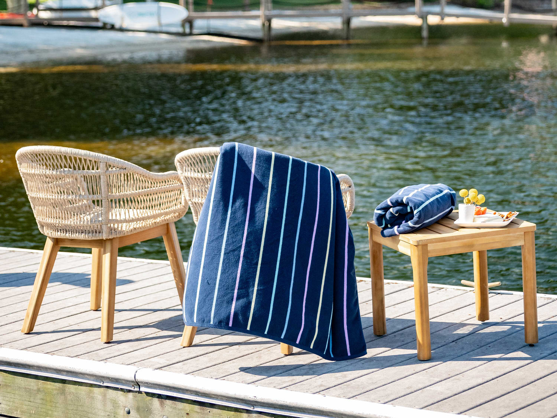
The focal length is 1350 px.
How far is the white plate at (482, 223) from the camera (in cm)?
500.4
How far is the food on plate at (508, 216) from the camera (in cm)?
513.8
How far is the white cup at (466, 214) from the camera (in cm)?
508.4
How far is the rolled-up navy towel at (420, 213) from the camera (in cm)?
506.9
